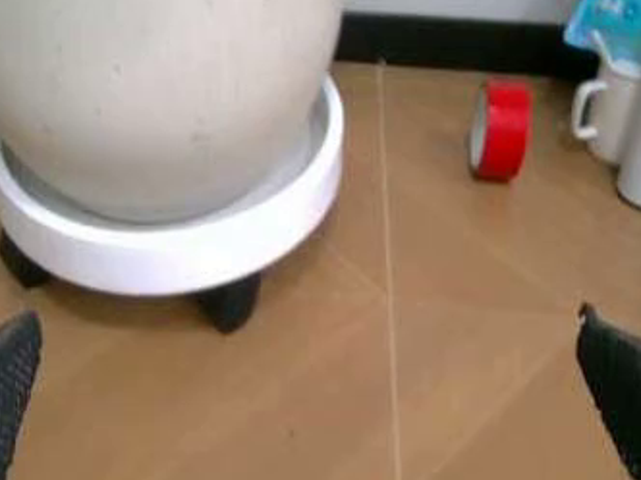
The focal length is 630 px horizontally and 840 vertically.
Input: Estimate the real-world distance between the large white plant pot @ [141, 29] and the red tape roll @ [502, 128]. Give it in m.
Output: 0.476
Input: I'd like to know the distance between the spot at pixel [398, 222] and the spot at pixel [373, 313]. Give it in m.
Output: 0.131
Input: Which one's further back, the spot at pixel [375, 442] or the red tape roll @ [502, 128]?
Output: red tape roll @ [502, 128]
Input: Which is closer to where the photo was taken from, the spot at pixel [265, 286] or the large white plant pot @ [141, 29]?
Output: large white plant pot @ [141, 29]
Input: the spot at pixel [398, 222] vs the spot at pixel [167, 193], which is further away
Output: spot at pixel [398, 222]
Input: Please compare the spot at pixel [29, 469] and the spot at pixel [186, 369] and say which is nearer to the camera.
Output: spot at pixel [29, 469]
